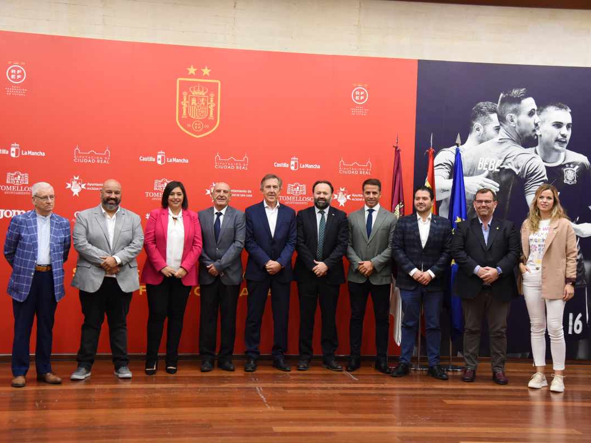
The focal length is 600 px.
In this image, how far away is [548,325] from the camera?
15.7 feet

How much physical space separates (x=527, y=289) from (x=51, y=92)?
4.58 m

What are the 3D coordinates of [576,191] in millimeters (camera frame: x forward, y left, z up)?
(6018, -2852, 306)

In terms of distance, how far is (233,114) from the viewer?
578 centimetres

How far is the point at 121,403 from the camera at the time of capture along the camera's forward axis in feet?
13.0

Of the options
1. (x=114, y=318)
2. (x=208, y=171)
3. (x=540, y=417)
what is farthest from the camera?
(x=208, y=171)

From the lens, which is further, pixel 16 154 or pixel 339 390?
pixel 16 154

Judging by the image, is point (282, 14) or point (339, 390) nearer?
point (339, 390)

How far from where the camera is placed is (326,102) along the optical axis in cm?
589

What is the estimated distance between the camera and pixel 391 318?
5.90 metres

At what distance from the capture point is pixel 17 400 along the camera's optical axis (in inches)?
158

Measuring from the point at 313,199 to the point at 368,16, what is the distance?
1.97 m

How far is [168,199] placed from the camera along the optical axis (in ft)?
16.5

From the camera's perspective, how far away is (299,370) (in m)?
5.22

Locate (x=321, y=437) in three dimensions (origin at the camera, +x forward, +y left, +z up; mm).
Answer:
(3362, -147, -1218)

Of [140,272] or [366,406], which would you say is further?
[140,272]

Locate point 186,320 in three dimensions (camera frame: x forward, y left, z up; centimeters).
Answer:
(570, 104, -95)

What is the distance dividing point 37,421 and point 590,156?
548 cm

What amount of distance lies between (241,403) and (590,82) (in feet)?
15.6

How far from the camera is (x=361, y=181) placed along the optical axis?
233 inches

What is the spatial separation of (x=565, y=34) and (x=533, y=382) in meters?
3.64

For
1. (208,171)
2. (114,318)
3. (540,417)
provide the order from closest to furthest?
(540,417), (114,318), (208,171)

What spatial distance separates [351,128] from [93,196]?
101 inches
